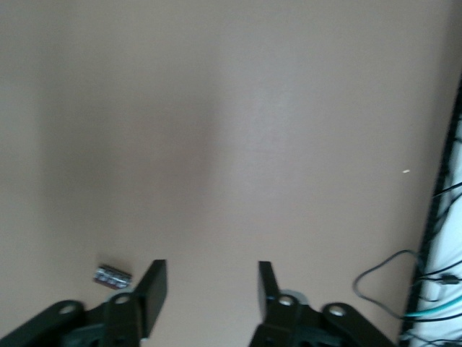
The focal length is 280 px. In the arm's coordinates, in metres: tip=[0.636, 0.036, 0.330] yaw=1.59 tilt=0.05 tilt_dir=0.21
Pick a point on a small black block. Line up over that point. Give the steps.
Small black block: at (113, 275)
Spot straight below the gripper: (222, 177)
Offset right in the picture ≈ -0.201 m
Offset up in the picture ≈ -0.174 m
Picture right, in the arm's axes = (cos(yaw), sin(yaw)) = (cos(1.59), sin(1.59)) = (-0.019, 1.000)
Picture up, in the arm's axes = (-sin(yaw), cos(yaw)) = (-1.000, -0.019)
Move = offset right × picture right + offset up × picture up = -0.201 × (-0.019, 1.000) + (-0.174) × (-1.000, -0.019) = (0.178, -0.198) m
Goal = tip + move = (0.636, 0.036) + (0.178, -0.198) = (0.814, -0.162) m
Distance to move = √(0.178² + (-0.198)²) = 0.266 m
Lined up before moving (within 0.02 m)? 0.266 ≥ 0.02, so no
